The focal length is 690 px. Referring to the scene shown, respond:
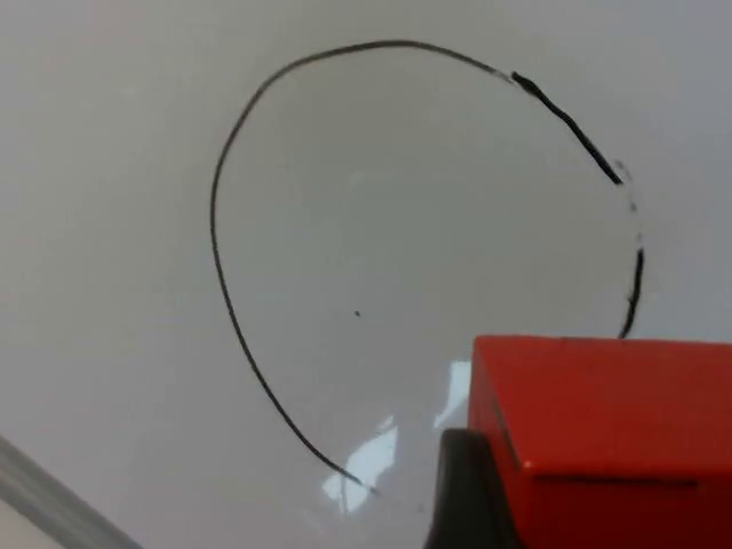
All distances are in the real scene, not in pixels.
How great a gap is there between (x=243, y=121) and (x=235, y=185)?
0.064ft

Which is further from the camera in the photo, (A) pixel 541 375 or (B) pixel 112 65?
(B) pixel 112 65

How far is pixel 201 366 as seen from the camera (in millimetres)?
224

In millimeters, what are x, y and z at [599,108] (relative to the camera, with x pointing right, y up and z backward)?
(72, 57, -215)

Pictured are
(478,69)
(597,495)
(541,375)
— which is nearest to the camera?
(597,495)

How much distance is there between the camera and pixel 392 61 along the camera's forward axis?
0.213 metres

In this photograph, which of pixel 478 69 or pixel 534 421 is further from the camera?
pixel 478 69

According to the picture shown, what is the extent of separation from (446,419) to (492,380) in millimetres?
119

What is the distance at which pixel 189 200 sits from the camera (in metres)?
0.218

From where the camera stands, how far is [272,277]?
0.219 meters

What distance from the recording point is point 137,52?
21.3 centimetres

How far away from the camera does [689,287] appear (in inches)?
8.67

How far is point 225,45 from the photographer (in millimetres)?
213

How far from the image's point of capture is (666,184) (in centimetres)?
21.7

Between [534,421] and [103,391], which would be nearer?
[534,421]

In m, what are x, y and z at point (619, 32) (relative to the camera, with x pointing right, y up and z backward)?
(0.077, 0.079, -0.213)

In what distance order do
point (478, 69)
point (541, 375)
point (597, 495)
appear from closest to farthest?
1. point (597, 495)
2. point (541, 375)
3. point (478, 69)

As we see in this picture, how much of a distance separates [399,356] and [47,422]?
11.6 cm

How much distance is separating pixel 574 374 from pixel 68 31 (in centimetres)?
18.5

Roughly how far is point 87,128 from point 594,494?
190 mm

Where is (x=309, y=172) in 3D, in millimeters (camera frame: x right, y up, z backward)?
(-17, 38, -216)

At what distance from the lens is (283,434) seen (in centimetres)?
22.6

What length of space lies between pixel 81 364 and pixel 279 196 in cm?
8.3
